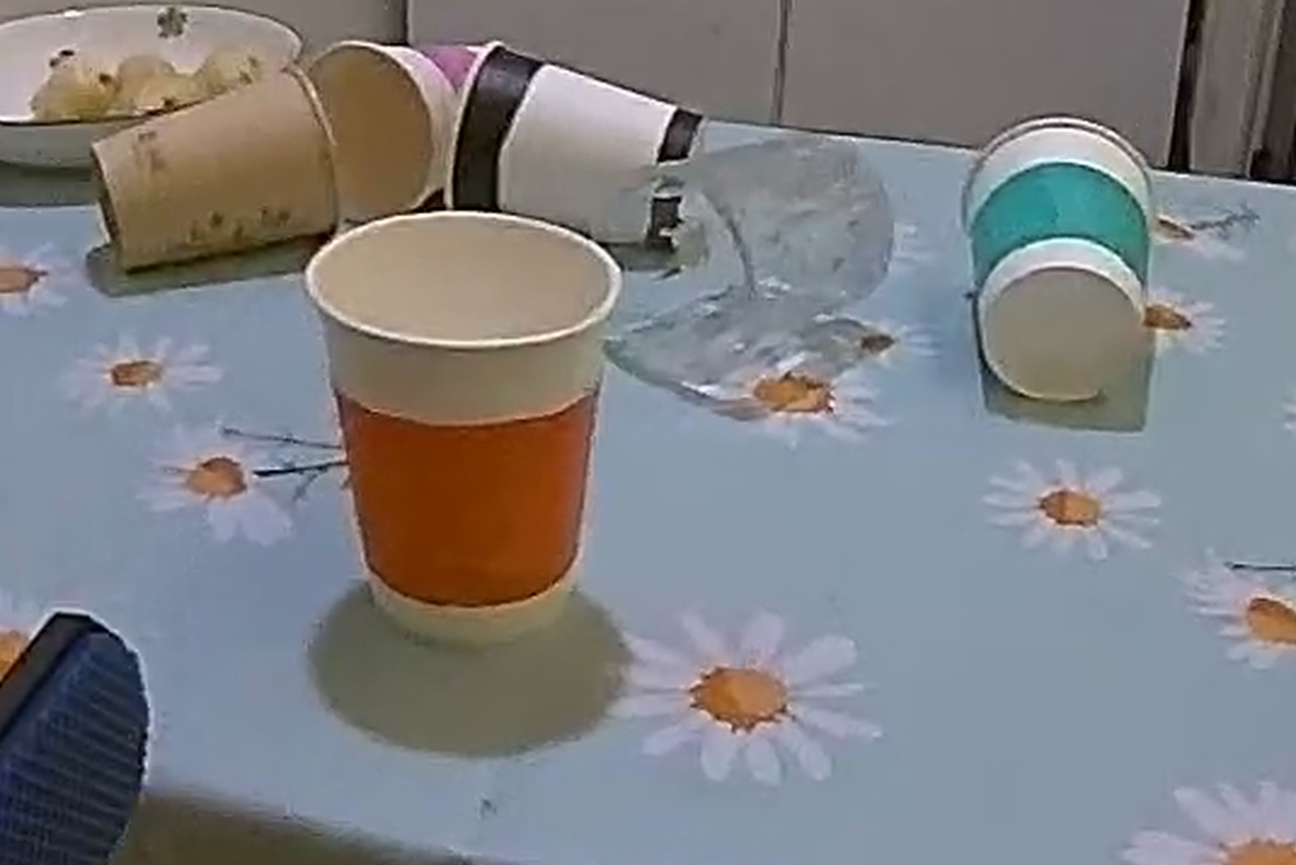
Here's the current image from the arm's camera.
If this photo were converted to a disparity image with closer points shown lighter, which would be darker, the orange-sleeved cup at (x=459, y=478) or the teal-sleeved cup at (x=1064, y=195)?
The teal-sleeved cup
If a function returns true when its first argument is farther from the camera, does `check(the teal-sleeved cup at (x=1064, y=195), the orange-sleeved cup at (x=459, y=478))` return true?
Yes
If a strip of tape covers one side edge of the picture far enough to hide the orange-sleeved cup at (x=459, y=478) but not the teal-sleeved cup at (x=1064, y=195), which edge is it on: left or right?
Left
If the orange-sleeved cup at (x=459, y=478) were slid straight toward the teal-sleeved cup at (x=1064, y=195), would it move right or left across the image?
Right
